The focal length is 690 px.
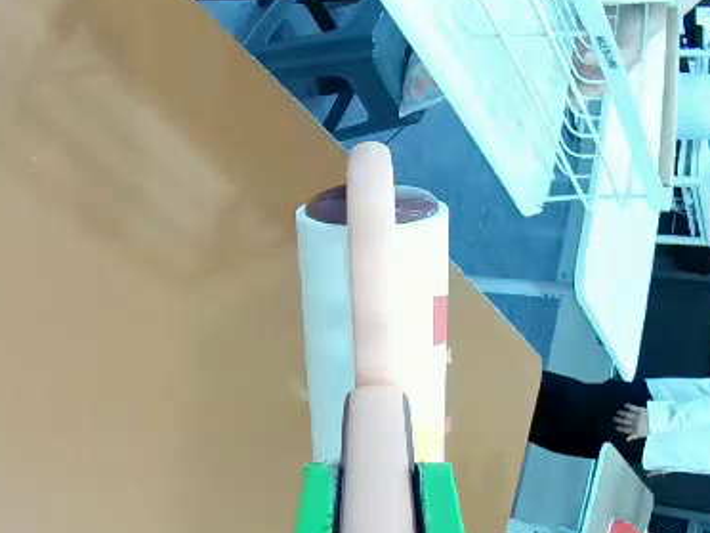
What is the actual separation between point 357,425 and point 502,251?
10.071 feet

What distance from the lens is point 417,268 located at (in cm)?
17.3

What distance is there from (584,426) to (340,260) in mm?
2230

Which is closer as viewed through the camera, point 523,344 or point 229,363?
point 229,363

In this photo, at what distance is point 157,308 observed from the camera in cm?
45.5

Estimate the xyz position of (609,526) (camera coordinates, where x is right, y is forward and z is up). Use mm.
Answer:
(798, 1959, -802)

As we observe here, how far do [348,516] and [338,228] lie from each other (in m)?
0.07

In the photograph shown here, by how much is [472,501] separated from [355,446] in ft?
2.72

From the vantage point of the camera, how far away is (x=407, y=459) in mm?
141

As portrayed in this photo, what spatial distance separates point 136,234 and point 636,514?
2394 millimetres

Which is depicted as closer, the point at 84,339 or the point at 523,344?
the point at 84,339

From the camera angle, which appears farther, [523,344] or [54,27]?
[523,344]

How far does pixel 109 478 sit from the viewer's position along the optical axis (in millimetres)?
422

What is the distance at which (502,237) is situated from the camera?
312.6 cm

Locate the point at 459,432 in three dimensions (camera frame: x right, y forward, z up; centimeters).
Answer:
(13.1, 85.1, -20.9)

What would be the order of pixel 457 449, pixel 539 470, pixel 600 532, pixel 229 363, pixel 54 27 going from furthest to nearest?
1. pixel 539 470
2. pixel 600 532
3. pixel 457 449
4. pixel 229 363
5. pixel 54 27

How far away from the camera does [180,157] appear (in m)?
0.47

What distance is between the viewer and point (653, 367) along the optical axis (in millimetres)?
4802

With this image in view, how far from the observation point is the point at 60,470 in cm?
39.0

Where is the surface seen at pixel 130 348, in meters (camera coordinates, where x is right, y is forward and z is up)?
(-0.147, 0.437, -0.052)

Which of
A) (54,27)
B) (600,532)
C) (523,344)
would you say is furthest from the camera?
(600,532)

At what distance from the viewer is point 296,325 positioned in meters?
0.58

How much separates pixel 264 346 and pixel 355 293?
0.40 meters
